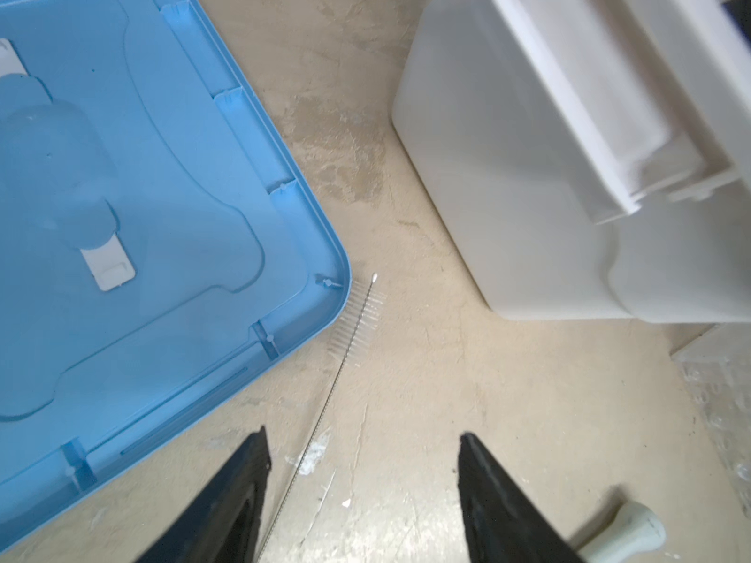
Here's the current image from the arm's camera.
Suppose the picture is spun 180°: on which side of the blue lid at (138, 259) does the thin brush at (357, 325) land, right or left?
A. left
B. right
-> A
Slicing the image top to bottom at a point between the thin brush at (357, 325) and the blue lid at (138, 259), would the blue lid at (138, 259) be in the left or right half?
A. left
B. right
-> A
